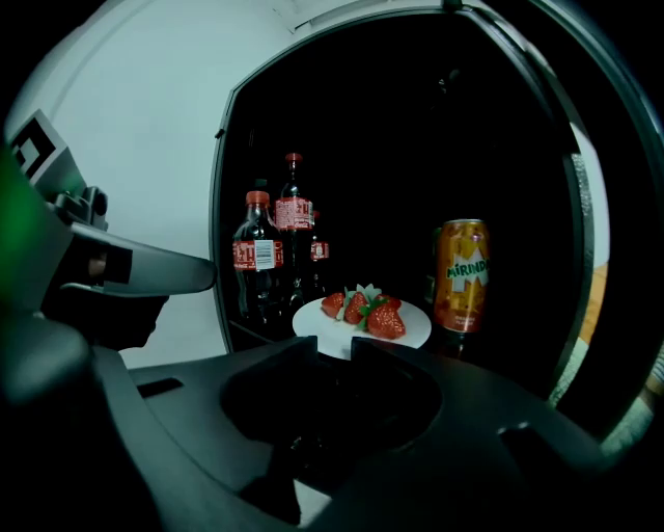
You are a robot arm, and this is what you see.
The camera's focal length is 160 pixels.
Prompt: Between point [196, 230] and point [436, 281], which is at greater depth? Use a full sentence.
Response: Between point [436, 281] and point [196, 230], the one that lies farther from the camera is point [196, 230].

Prompt: Point [459, 283] or point [251, 238]: which one is farther away from the camera? Use a full sentence.
Response: Between point [459, 283] and point [251, 238], the more distant from the lens is point [251, 238].

Prompt: depth of point [255, 262]
Use a full sentence.
Response: The estimated depth of point [255, 262] from the camera is 15.6 cm.

Prompt: How far back from the lens is point [294, 192]? Use a full sentence.
Response: Measured from the camera, point [294, 192] is 21.5 cm away.

